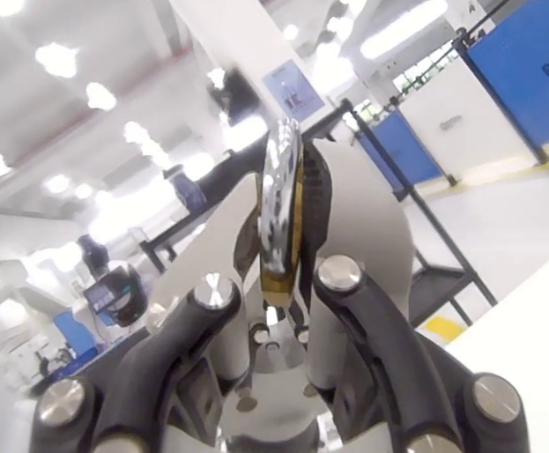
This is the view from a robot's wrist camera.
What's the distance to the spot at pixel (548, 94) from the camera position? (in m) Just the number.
2.73

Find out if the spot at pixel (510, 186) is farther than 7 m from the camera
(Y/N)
N

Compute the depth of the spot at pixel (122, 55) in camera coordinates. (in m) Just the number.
4.93

